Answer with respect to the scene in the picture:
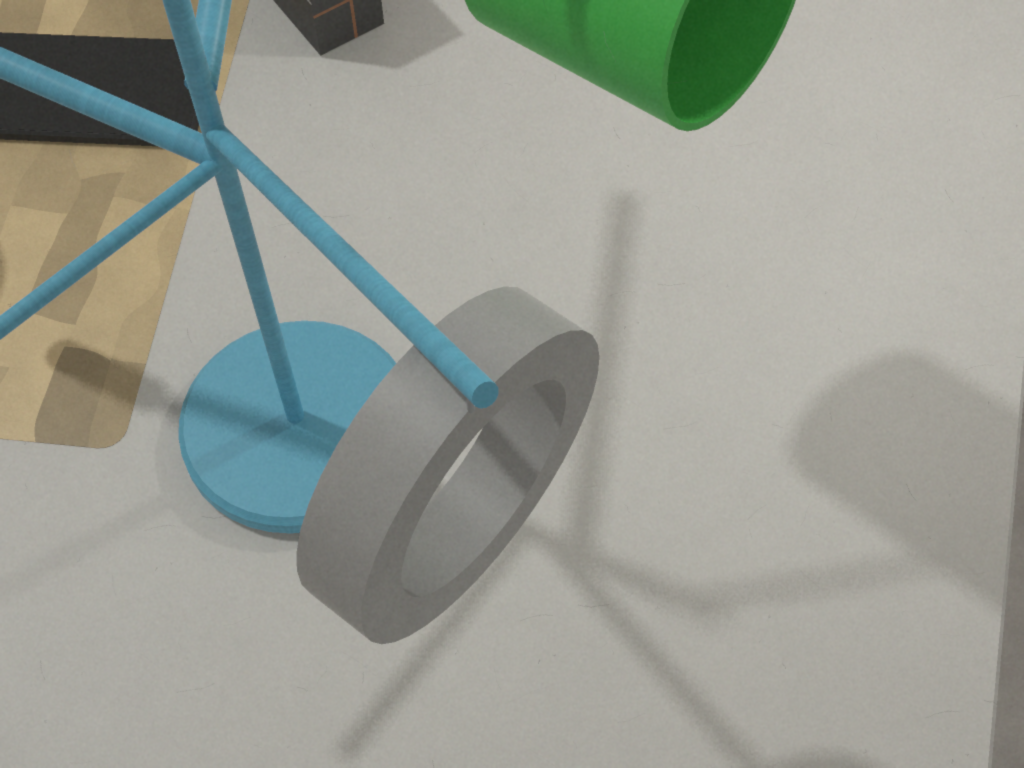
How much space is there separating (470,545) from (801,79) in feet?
1.466

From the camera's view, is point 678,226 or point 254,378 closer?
point 254,378

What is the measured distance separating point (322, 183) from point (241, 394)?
141 mm

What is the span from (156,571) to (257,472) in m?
0.063

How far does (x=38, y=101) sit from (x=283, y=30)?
5.58 inches

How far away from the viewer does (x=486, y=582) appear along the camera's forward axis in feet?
2.122

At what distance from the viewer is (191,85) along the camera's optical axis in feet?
1.559

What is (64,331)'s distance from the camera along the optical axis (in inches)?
28.23

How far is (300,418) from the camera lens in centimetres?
67.2

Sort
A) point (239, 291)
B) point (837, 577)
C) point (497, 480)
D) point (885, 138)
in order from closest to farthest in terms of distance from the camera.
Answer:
point (497, 480) < point (837, 577) < point (239, 291) < point (885, 138)

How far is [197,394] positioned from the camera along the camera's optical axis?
0.682m

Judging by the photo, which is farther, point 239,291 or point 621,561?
point 239,291

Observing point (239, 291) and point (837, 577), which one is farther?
point (239, 291)

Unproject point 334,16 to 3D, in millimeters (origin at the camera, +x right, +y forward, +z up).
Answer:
(-98, 792, 203)

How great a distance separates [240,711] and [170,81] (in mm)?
360

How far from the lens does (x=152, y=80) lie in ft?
2.594

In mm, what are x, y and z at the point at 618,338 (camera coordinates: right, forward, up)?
(53, 712, 23)

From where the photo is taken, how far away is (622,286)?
0.728 metres

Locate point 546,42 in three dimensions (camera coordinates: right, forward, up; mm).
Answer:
(12, 477, 114)

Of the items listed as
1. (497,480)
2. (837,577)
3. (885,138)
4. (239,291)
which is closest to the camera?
(497,480)

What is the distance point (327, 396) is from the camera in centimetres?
68.1

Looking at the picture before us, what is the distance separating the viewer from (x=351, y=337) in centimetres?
69.8

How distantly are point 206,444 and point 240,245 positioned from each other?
0.483 feet
